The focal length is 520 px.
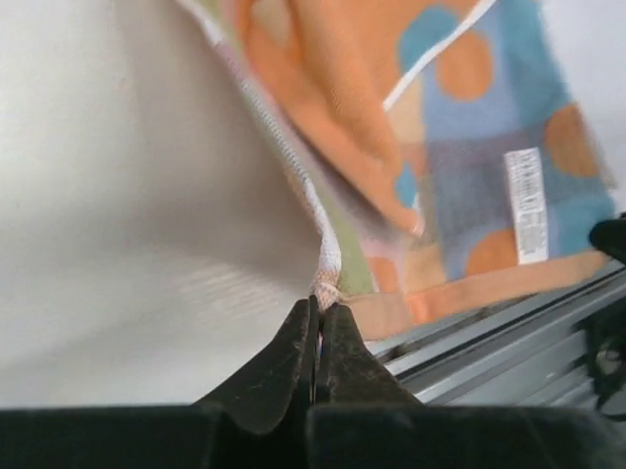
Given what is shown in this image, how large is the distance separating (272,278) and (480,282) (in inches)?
4.19

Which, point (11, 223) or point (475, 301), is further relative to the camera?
point (475, 301)

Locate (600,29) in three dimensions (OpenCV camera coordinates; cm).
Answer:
(21.9, -15.7, 38.0)

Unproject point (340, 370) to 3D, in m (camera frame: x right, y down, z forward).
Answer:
(0.005, 0.024, 0.091)

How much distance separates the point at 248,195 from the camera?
0.818 feet

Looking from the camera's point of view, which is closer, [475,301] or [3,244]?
[3,244]

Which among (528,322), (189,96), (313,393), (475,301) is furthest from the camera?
(528,322)

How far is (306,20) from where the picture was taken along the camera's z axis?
216 mm

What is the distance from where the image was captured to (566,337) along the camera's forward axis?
15.28 inches

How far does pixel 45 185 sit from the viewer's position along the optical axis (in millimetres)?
207

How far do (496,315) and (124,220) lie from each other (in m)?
0.25

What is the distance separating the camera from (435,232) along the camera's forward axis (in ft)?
0.89

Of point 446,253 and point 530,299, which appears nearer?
point 446,253

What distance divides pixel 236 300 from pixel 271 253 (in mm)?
29

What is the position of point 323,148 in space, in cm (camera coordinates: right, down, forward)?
(0.4, -3.7, 22.3)

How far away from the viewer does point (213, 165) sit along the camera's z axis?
0.787 feet

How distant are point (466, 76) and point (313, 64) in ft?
0.39

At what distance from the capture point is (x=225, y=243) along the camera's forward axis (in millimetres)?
245

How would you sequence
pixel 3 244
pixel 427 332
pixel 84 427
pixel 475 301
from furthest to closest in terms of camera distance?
1. pixel 427 332
2. pixel 475 301
3. pixel 3 244
4. pixel 84 427

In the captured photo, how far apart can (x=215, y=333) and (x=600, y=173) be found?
0.22m

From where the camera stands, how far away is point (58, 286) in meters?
0.21

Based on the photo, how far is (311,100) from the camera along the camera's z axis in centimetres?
22.3

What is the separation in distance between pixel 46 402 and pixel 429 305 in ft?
0.58
